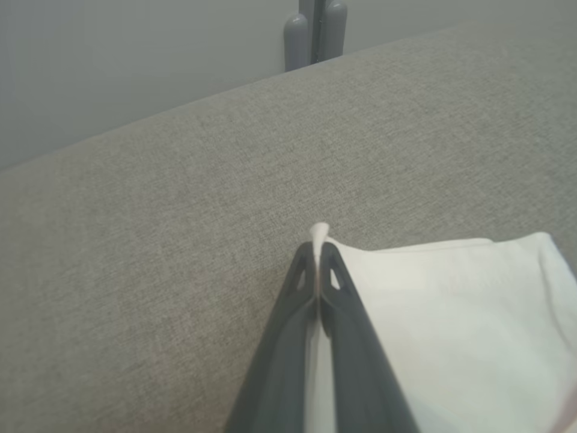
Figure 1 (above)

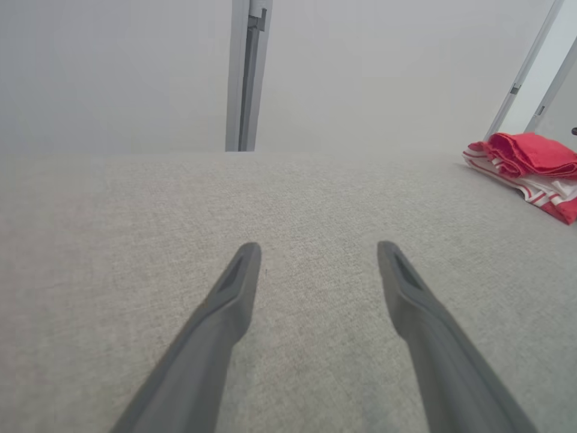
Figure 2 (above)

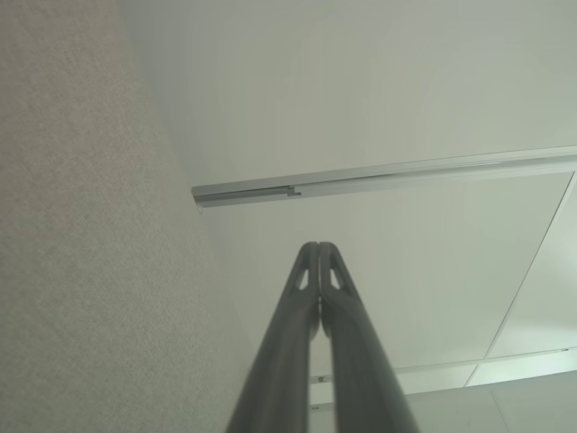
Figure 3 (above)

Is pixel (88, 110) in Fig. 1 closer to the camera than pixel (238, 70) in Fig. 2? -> Yes
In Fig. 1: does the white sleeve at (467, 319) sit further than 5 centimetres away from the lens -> Yes
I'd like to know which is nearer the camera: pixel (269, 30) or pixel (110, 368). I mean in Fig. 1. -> Pixel (110, 368)
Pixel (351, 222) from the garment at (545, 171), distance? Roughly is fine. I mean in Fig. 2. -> 29 centimetres
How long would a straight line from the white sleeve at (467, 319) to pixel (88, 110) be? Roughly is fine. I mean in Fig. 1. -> 48 centimetres
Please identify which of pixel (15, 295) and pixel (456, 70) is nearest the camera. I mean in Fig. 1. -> Pixel (15, 295)
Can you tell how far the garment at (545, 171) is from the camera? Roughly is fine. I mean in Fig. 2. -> 32 centimetres
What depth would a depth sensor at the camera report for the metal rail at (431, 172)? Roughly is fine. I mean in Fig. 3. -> 71 centimetres
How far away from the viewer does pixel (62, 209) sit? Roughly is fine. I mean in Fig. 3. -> 20 centimetres
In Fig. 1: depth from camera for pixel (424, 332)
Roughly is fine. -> 11 centimetres
